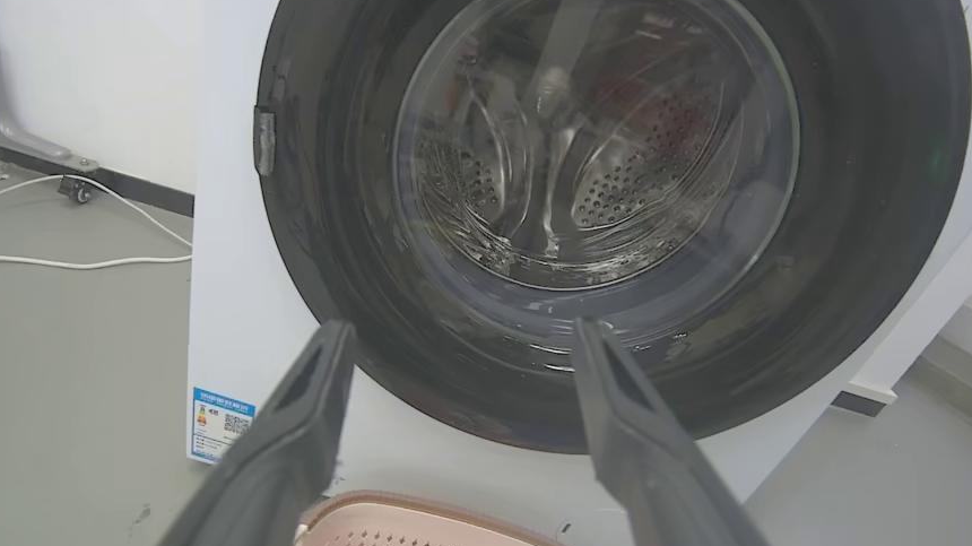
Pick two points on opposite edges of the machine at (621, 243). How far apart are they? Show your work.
Real span ≈ 63.6 cm
Edge pixels: (194, 243), (954, 243)
Span in pixels = 954 - 194 = 760 px
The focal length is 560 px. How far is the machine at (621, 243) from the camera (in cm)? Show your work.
Depth = focal length × real span / span in pixels = 560 × 63.6 / 760 = 46.9 cm
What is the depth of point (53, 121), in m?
1.063
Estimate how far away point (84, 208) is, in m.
1.068
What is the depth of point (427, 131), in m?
0.446
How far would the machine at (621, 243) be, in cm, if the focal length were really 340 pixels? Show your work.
Depth = focal length × real span / span in pixels = 340 × 63.6 / 760 = 28.5 cm
